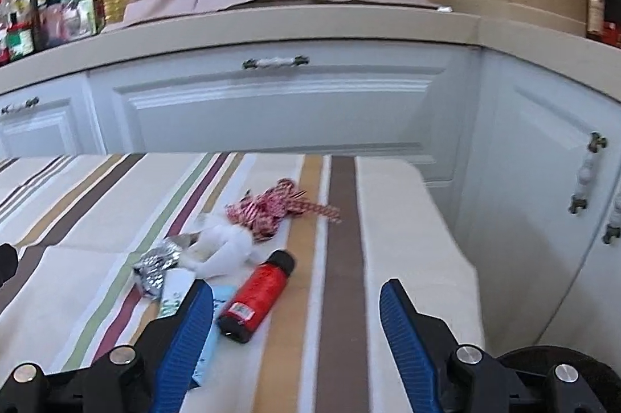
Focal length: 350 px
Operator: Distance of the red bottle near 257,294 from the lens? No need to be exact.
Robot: 0.21 meters from the camera.
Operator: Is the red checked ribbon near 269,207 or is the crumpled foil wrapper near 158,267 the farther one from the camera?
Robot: The farther one is the red checked ribbon.
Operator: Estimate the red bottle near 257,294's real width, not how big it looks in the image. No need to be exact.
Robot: 0.02 meters or so.
